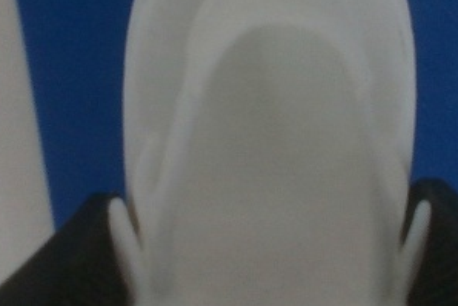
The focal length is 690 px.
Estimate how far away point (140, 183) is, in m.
0.153
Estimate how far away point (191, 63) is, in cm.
14.8
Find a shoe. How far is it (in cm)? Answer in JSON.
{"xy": [266, 262], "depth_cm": 13.9}
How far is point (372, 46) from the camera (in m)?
0.155
